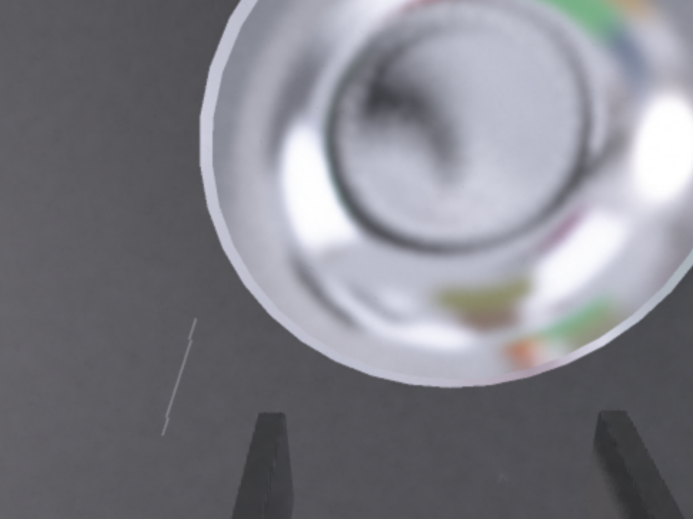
Euclidean distance to the bowl at pixel (474, 126) from fingertips: 98 mm
in-hand camera vertical offset from the tool axis to the surface at (207, 484): down: 104 mm
side shift to align with the surface at (548, 434): right: 55 mm
the surface at (207, 484) offset left or right of the gripper: left: 78 mm
